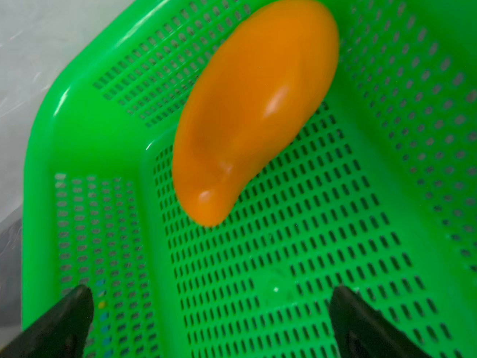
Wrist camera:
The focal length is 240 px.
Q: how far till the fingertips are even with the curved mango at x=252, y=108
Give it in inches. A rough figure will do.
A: roughly 3 in
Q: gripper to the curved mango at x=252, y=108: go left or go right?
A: right
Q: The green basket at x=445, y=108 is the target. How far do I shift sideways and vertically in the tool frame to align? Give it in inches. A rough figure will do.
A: right by 4 in, then up by 2 in
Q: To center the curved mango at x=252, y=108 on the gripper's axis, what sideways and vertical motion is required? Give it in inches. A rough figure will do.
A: right by 1 in, then up by 2 in
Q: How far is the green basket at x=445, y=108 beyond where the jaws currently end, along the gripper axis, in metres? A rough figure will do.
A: roughly 0.05 m
